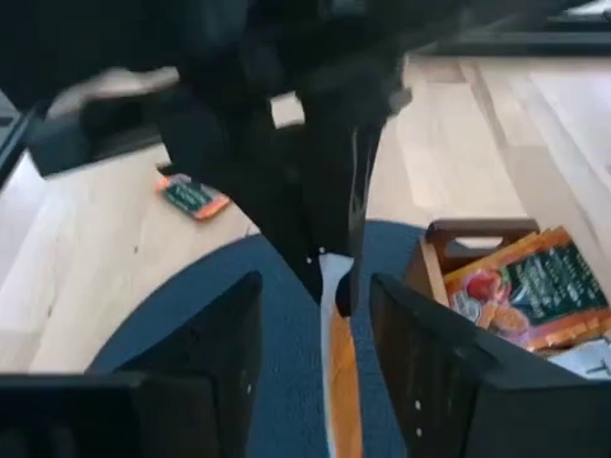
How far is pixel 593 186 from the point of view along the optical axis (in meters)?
0.388

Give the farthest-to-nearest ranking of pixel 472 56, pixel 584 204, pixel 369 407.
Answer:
pixel 472 56, pixel 584 204, pixel 369 407

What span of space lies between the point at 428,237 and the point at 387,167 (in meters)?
0.135

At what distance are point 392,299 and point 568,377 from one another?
3.7 cm

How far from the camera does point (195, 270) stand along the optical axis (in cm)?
31.3

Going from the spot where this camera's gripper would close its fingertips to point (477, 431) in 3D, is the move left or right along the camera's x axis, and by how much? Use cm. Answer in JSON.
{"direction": "right", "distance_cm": 2.2}

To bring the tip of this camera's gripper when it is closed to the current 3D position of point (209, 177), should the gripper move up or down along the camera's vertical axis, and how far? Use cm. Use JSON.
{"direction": "up", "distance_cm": 3.4}

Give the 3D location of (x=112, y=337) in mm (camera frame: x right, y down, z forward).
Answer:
(-133, 75, 277)

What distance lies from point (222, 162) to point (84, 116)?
0.049 m

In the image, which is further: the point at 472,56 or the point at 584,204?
the point at 472,56

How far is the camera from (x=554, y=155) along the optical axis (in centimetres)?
41.2

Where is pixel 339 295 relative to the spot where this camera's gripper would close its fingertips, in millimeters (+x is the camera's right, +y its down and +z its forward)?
(7, 4, 29)

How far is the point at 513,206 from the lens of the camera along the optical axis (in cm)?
37.0

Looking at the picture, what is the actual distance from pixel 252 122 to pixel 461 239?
0.722 feet

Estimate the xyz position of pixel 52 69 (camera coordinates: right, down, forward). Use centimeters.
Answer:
(-4.3, -2.7, 6.7)

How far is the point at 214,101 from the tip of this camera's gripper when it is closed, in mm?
63

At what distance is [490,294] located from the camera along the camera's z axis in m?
0.267

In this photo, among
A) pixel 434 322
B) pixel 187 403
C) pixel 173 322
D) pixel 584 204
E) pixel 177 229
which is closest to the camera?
pixel 187 403

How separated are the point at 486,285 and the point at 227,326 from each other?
23.8cm

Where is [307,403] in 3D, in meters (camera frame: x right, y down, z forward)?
(0.001, 0.109, 0.258)

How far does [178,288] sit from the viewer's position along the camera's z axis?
0.303 meters

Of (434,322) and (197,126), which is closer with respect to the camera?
(434,322)

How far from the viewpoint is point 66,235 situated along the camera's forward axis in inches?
13.05

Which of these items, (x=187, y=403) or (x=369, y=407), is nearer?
(x=187, y=403)

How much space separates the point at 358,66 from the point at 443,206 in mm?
281

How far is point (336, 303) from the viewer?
0.455 feet

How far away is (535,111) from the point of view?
0.455m
